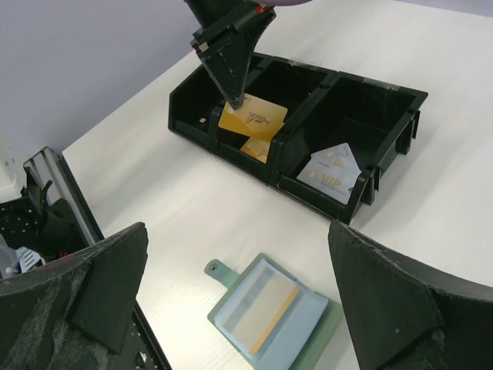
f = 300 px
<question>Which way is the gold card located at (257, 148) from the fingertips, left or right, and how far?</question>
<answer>2.2 centimeters right.</answer>
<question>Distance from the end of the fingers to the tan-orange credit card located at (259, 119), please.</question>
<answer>Roughly 28.7 centimeters.</answer>
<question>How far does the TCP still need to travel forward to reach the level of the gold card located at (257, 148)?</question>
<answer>Roughly 27.6 centimeters.</answer>
